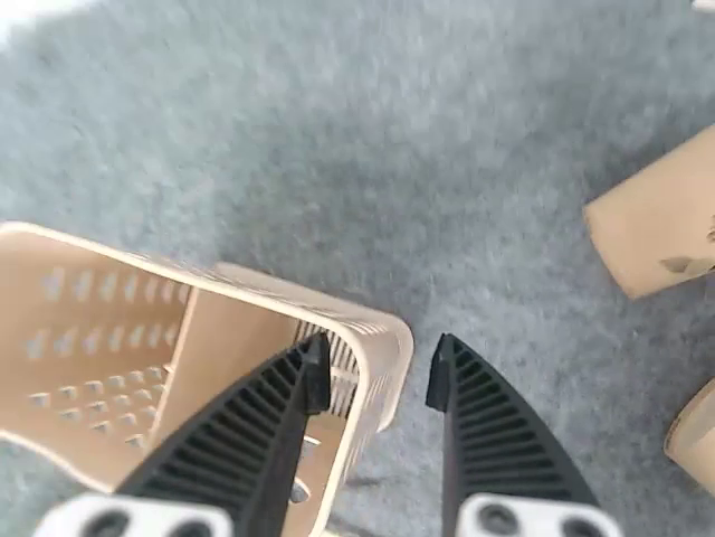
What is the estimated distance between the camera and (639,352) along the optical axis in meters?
0.281

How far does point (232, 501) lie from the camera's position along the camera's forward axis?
0.080 metres

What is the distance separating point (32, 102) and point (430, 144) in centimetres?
30.5

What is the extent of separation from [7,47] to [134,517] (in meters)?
0.459

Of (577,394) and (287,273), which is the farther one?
(287,273)

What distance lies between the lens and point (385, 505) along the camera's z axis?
0.304 metres

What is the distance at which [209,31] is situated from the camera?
0.354m

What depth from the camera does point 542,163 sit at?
30.0 centimetres

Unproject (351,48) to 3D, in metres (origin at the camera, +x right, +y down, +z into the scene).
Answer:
(-0.012, -0.144, 0.330)

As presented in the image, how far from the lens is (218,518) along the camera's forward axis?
7.4 centimetres

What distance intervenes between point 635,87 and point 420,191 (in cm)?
13.6

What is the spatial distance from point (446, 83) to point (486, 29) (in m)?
0.040

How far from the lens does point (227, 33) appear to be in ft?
1.151

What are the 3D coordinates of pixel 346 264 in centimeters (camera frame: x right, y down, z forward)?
(-1.4, -0.3, 32.2)

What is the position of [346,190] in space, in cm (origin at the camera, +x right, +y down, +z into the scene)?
(-1.4, -5.0, 32.5)

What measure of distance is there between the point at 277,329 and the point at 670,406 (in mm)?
221

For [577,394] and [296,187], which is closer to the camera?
[577,394]

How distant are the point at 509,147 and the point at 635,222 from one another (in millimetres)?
90

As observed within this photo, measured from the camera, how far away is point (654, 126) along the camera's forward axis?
0.288m

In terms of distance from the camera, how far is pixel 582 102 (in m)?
0.297
